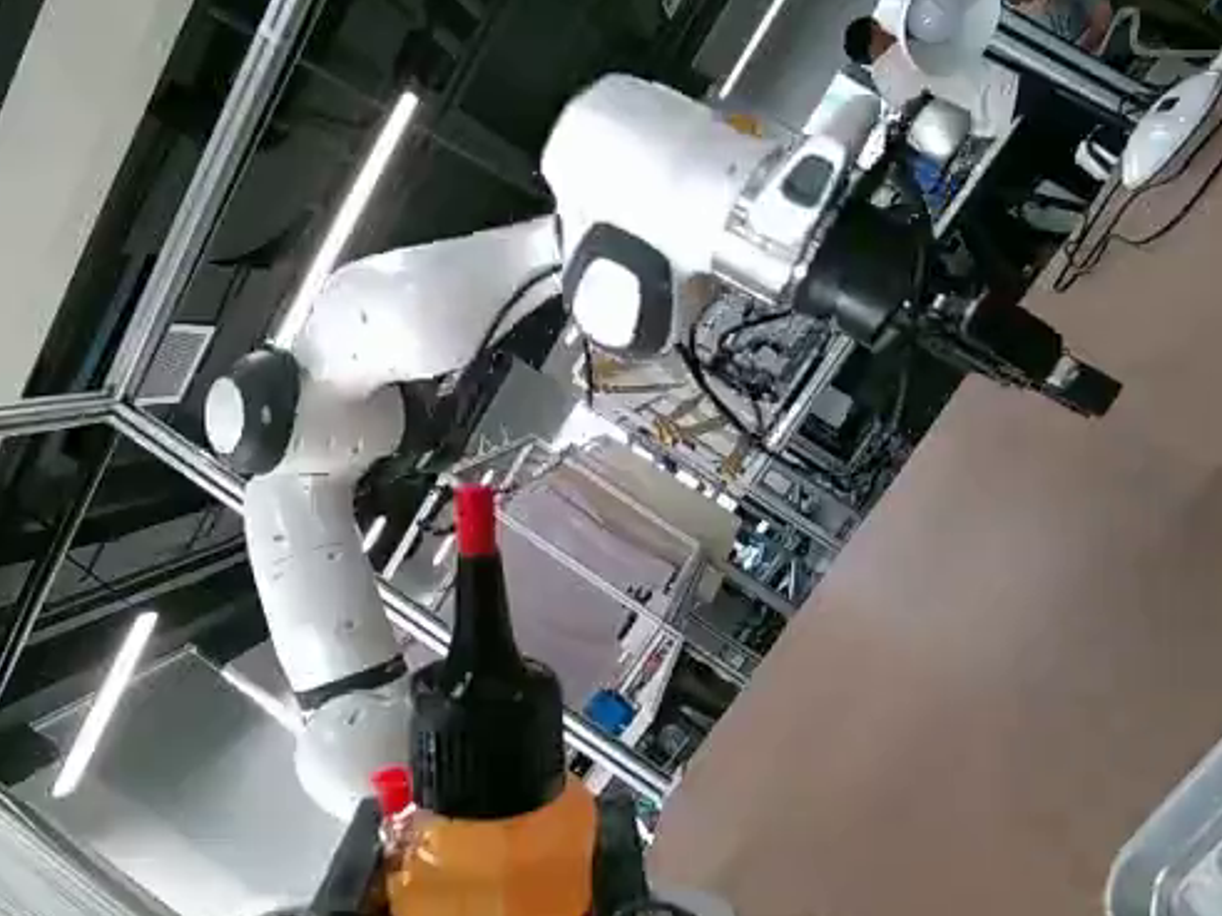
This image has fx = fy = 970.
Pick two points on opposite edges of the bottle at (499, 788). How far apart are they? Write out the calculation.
Physical size: about 2.4 cm
Endpoints: (413, 787), (585, 790)
Size in the image = sqrt((585 - 413)^2 + (790 - 787)^2) = 172 px
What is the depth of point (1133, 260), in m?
0.922
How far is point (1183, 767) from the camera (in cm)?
39.9
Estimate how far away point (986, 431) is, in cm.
104.0
